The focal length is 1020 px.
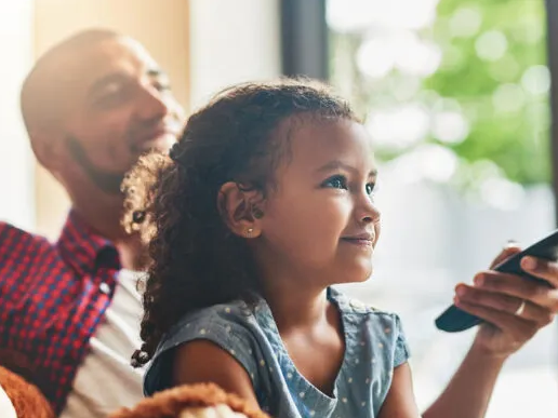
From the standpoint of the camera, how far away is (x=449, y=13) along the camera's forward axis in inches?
103

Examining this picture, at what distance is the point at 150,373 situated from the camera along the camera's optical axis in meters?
1.00

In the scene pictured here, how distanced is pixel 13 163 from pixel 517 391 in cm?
114

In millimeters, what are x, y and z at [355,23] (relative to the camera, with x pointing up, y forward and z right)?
(377, 2073, 154)

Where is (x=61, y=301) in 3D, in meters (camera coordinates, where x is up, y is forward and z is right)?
(-0.12, 1.27, -0.27)

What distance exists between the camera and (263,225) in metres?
1.05

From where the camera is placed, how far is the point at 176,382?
975 mm

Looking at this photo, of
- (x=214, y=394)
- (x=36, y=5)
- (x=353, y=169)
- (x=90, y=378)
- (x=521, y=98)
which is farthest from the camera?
(x=521, y=98)

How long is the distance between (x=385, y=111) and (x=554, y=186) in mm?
1305

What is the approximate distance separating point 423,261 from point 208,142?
1.79m

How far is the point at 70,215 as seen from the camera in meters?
1.39

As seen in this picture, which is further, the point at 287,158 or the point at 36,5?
the point at 36,5

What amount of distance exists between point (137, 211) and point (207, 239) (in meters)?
0.15

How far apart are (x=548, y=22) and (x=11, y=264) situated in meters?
0.85

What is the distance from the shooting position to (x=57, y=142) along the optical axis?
147 centimetres

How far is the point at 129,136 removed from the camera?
1.42m

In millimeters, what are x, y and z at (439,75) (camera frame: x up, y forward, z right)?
(400, 3072, 478)

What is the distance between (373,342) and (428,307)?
103 centimetres

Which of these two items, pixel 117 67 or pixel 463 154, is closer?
pixel 117 67

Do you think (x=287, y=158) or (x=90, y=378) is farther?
(x=90, y=378)

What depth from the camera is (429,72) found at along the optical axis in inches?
105

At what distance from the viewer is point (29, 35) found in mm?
1718

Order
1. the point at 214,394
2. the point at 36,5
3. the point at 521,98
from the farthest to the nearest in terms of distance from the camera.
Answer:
the point at 521,98, the point at 36,5, the point at 214,394
